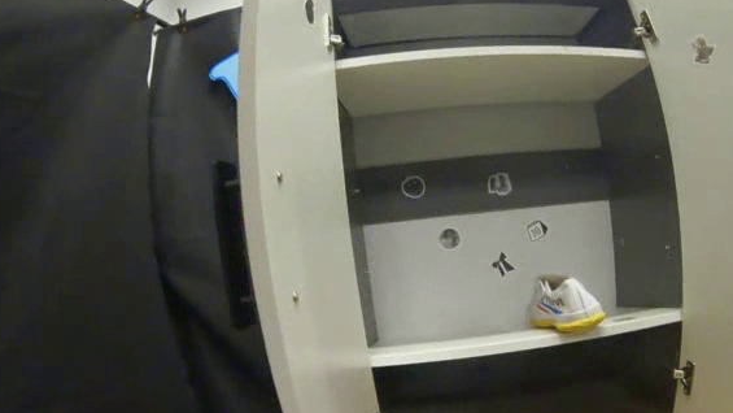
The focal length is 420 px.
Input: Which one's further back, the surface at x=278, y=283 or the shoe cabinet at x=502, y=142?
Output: The shoe cabinet at x=502, y=142.
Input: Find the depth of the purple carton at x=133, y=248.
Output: Not visible.
